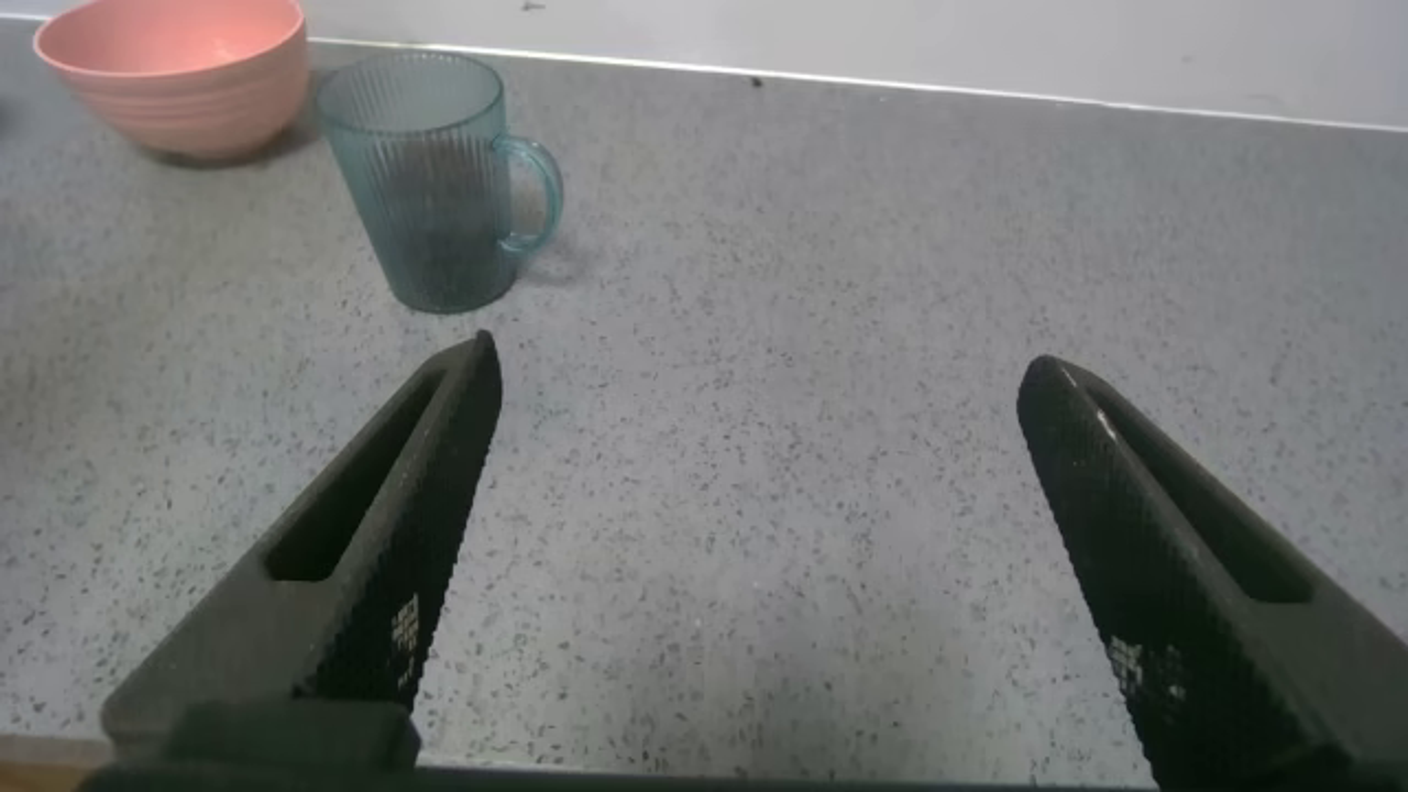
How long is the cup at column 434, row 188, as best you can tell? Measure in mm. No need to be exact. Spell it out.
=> one hundred thirty-three millimetres
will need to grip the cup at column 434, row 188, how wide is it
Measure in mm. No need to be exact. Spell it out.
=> ninety millimetres
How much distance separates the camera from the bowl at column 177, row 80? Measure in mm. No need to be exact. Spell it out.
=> four hundred five millimetres
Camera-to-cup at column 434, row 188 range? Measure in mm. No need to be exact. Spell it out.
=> three hundred twenty-nine millimetres
